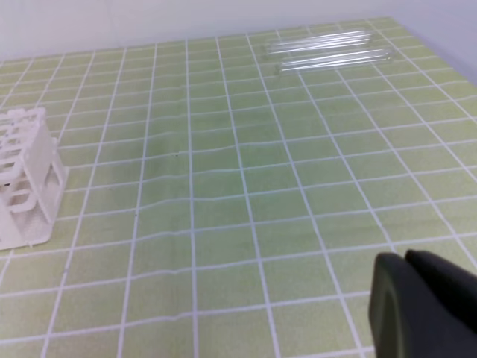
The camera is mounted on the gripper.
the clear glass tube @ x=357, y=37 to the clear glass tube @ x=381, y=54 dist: 2.9 inches.
